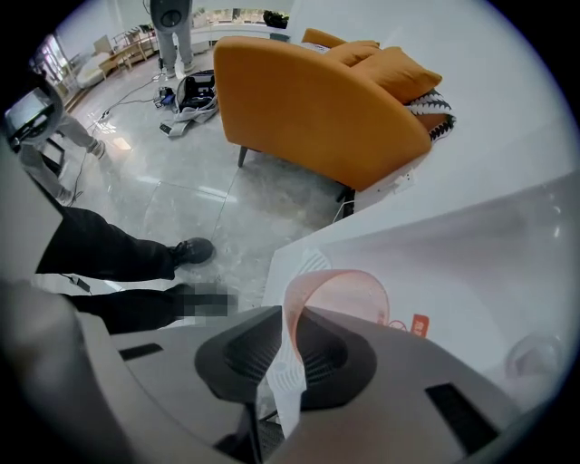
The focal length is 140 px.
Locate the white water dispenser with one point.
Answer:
(470,264)

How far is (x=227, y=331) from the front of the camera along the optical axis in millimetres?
63

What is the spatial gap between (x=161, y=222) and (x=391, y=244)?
32.39 inches

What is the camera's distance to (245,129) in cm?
40.8

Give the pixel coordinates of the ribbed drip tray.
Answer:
(306,265)

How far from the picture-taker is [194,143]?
1.984 feet

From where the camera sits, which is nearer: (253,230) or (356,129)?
(356,129)

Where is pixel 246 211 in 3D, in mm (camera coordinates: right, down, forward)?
(-193, -134, 633)

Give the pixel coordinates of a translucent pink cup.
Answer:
[337,296]

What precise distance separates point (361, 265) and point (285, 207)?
600mm

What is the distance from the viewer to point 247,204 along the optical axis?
63.8 cm

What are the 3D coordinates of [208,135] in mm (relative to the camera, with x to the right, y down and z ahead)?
(-464, -617, 629)

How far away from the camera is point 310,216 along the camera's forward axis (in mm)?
703

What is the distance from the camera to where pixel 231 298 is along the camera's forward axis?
0.561 meters

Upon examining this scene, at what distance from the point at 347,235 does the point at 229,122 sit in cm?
56.3

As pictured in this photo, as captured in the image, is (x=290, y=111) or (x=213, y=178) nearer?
(x=290, y=111)

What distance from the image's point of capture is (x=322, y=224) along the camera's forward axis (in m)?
0.713

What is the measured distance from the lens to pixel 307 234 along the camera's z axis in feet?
2.255

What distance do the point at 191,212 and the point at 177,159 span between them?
0.349m

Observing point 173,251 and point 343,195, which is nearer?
point 173,251
